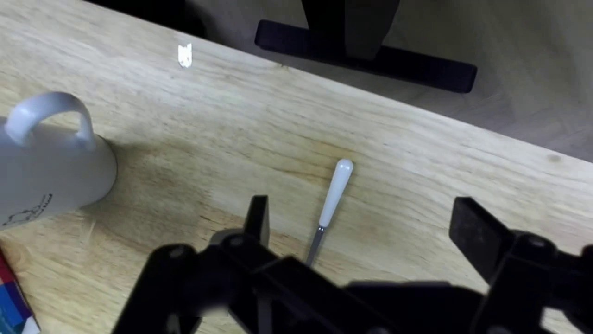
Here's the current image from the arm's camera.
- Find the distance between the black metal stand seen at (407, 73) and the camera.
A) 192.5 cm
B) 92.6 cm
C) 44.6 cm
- B
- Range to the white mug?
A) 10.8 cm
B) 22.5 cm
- B
